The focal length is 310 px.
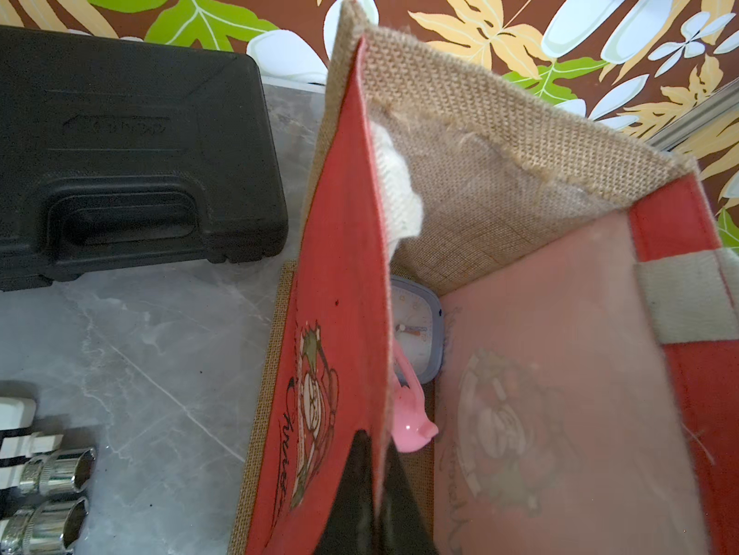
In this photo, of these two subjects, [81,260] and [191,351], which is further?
[191,351]

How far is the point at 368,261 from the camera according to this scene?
0.083 meters

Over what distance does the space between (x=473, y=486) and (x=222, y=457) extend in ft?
0.649

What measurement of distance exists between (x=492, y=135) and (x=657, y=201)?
0.317 ft

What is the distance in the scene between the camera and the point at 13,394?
224 mm

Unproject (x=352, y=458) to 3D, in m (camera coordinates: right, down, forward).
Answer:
(-0.004, 0.044, 0.081)

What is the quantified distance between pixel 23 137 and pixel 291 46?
0.285 meters

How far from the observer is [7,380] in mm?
225

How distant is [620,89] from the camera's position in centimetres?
54.1

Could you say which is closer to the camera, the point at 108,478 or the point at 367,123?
the point at 367,123

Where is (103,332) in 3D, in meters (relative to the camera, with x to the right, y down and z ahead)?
(-0.215, 0.041, 0.252)

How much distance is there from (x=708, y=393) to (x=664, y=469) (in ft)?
0.127

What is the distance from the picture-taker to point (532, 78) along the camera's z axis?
489mm

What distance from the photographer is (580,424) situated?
0.574ft

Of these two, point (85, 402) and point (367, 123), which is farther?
point (85, 402)

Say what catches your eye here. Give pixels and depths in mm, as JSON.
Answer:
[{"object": "marble table", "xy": [145, 336], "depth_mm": 260}, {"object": "flat black case", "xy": [87, 158], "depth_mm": 227}]

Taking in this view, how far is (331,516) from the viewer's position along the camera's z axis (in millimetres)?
65

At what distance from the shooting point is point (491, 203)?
18.1 cm
